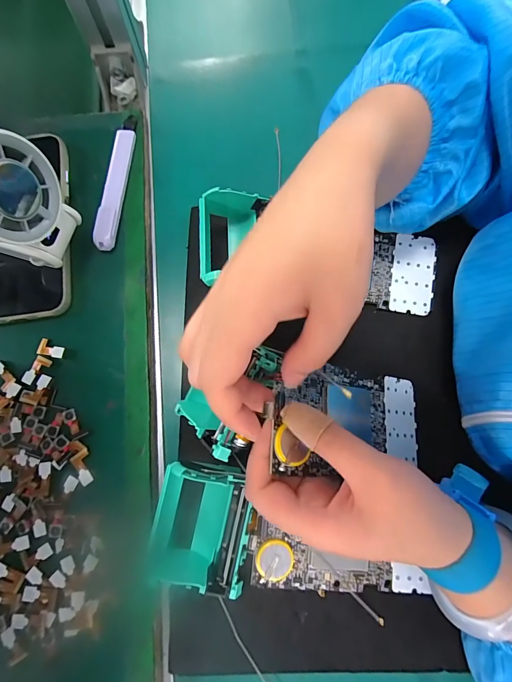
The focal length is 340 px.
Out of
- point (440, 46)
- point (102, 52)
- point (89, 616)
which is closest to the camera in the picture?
point (440, 46)

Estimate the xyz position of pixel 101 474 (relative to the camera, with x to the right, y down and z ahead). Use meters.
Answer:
(-0.109, 0.094, 0.236)

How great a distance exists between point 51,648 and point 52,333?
0.686 feet

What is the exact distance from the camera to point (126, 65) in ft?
0.98

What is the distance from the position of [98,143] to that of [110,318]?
0.16 meters

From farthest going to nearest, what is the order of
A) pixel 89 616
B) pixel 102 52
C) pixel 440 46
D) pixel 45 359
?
pixel 102 52 > pixel 45 359 > pixel 89 616 > pixel 440 46

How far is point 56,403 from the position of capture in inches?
9.77

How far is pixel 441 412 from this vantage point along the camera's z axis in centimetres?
25.7

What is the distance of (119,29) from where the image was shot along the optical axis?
28.1 centimetres

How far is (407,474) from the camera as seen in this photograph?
0.17 meters

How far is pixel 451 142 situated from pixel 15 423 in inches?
13.61

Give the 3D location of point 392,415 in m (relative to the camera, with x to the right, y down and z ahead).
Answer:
(0.097, 0.053, 0.239)

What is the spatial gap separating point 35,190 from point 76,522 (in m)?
0.22

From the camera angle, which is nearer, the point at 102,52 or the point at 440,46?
the point at 440,46

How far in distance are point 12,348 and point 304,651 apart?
30.1cm

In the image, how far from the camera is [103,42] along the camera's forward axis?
28.7cm

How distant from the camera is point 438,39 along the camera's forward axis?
7.39 inches

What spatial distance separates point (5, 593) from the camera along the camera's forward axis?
8.73 inches

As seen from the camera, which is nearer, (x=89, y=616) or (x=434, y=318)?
(x=89, y=616)

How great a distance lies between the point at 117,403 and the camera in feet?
0.82

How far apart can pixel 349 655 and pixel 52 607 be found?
0.648ft

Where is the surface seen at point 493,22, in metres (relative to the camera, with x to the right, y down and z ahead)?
(0.127, -0.171, 0.179)
